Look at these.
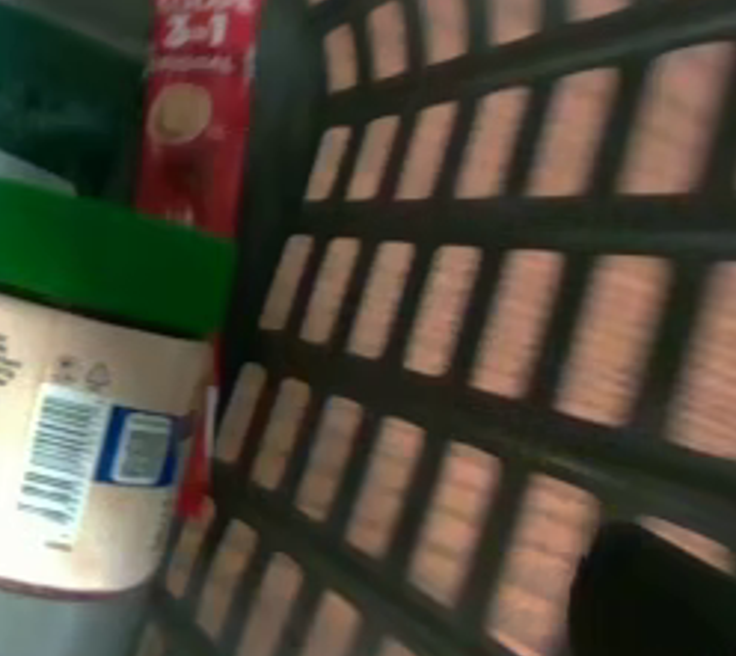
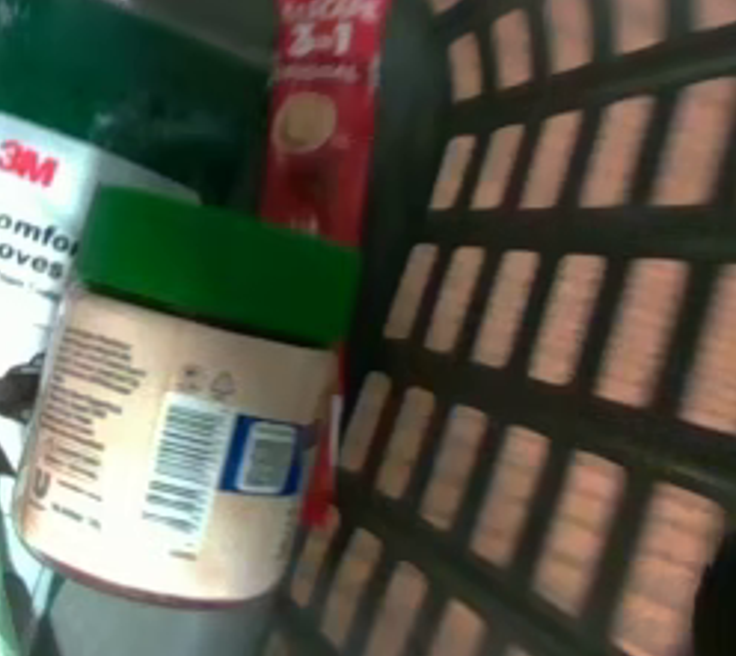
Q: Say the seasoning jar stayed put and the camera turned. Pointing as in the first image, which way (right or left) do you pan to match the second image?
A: left
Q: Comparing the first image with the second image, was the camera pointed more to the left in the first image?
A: no
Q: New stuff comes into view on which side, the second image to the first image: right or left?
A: right
